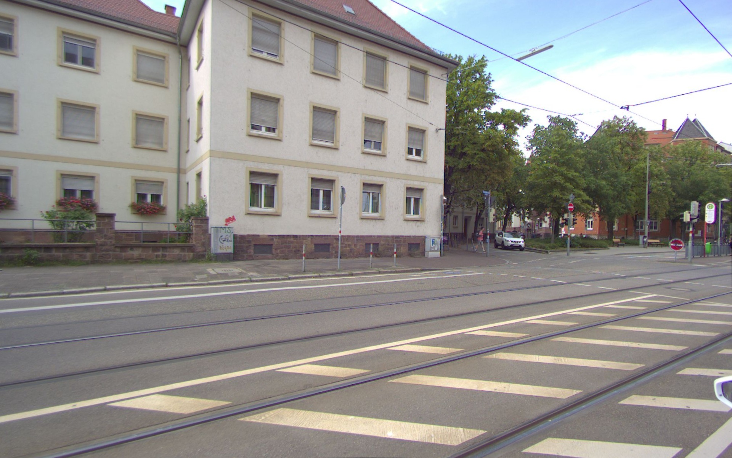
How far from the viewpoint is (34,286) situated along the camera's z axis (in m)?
8.44

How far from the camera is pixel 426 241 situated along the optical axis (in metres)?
19.9

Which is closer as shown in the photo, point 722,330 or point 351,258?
point 722,330

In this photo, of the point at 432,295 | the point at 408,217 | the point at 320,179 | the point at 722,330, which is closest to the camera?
the point at 722,330

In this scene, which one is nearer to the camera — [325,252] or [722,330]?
[722,330]

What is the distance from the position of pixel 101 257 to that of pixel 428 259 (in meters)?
12.7

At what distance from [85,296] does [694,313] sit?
11.7 metres

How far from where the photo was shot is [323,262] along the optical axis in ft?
47.1

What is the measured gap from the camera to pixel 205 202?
557 inches

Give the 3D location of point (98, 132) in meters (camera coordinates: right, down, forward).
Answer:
(-12.28, -4.33, 17.03)

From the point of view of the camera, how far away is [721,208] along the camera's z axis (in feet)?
183

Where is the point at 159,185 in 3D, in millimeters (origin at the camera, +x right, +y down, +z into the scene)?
(-10364, -2212, 18575)

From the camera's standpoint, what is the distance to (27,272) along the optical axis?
9.64 m

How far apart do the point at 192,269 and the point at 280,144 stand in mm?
6485

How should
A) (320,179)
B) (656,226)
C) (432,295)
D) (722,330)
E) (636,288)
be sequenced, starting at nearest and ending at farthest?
(722,330) → (432,295) → (636,288) → (320,179) → (656,226)

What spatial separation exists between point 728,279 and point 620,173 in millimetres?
33607

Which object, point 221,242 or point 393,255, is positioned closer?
point 221,242

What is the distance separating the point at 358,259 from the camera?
15798 millimetres

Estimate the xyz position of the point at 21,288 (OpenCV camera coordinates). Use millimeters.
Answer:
(-7586, 1198, 8208)

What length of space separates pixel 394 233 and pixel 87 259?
12.5m

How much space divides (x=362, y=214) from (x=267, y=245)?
4775 millimetres

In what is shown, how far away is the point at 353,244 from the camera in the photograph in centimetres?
1763

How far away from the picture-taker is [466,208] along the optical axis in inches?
2288
